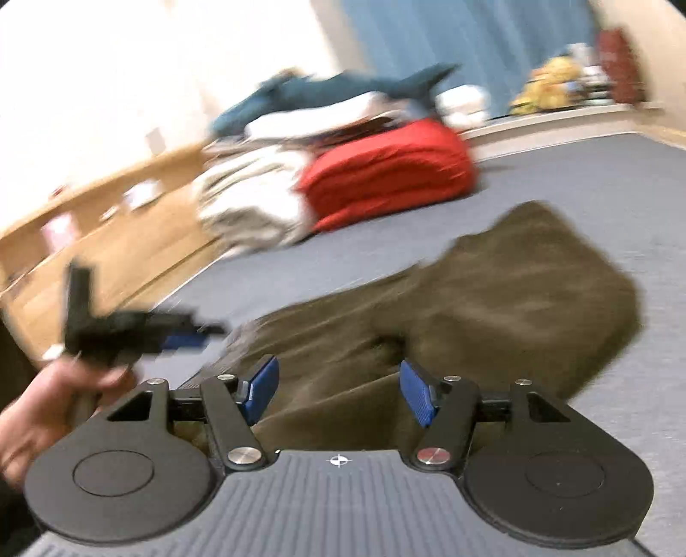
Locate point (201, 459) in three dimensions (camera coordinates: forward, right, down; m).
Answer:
(0.052, -0.028, 0.034)

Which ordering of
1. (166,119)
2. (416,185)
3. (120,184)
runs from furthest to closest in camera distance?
1. (166,119)
2. (120,184)
3. (416,185)

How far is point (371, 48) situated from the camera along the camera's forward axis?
5.490ft

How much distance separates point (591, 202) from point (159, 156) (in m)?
1.618

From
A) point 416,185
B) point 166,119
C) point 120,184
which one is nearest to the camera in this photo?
point 416,185

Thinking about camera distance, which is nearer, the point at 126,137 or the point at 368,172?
the point at 368,172

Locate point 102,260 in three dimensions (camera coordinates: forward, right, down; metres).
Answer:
(0.978, -0.925, -0.104)

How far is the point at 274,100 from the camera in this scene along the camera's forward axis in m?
1.142

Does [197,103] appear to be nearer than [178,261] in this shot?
No

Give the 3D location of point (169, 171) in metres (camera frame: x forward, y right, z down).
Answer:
(1.279, -0.816, -0.548)

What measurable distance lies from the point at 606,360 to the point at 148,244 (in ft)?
4.739

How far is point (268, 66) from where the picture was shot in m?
1.367

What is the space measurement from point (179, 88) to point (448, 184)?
1.643 metres

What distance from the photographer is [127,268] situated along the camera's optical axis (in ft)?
3.518

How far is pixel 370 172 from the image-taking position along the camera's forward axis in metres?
0.923

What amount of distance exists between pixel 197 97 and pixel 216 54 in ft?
0.990

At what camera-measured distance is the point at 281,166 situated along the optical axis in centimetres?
111.6

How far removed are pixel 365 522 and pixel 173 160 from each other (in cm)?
162.3

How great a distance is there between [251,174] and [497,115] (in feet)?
4.927

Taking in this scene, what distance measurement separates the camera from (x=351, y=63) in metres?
1.477

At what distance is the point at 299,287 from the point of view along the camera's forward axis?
2.492 ft

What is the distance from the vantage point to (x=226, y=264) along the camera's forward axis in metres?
1.321

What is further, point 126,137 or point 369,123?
point 126,137
